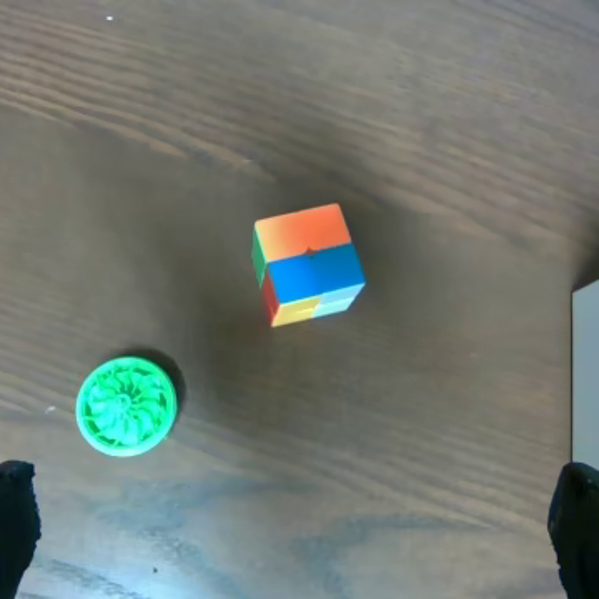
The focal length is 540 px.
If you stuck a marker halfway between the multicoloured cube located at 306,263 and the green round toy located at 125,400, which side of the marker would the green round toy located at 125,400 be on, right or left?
left
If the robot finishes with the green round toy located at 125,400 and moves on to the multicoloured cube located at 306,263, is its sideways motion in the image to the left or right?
right
